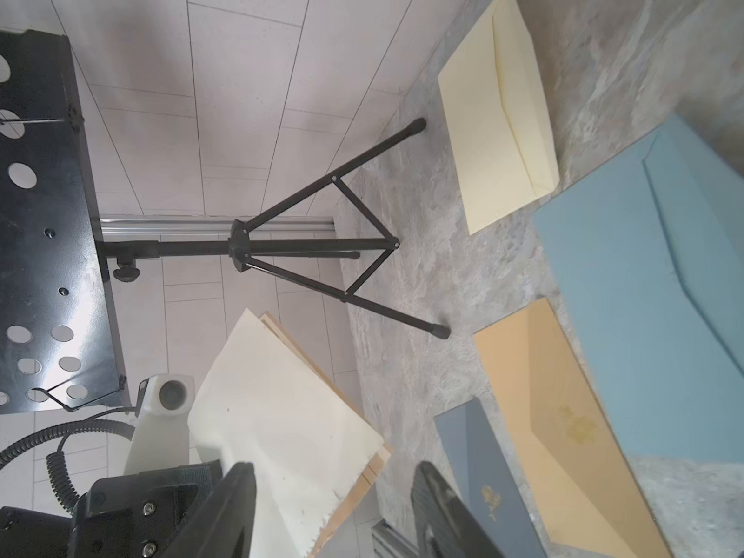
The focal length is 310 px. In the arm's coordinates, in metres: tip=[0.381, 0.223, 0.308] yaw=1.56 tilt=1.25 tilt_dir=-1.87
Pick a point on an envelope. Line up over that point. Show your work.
Envelope: at (561, 419)
Going straight down, the gripper lands: right of the picture
Offset right in the picture ~ -0.122 m
Offset up in the picture ~ -0.105 m
Picture right, in the arm's axes = (cos(yaw), sin(yaw)) = (cos(1.56), sin(1.56)) = (0.011, 1.000)
Picture up, in the arm's axes = (-sin(yaw), cos(yaw)) = (-1.000, 0.011)
Move = offset right * picture right + offset up * picture up = -0.122 * (0.011, 1.000) + (-0.105) * (-1.000, 0.011) = (0.104, -0.123) m
New position = tip + move = (0.381, 0.223) + (0.104, -0.123) = (0.485, 0.100) m
Length of the move = sqrt(0.104**2 + (-0.123)**2) = 0.161 m
Lined up already (within 0.02 m)? 0.161 >= 0.02, so no
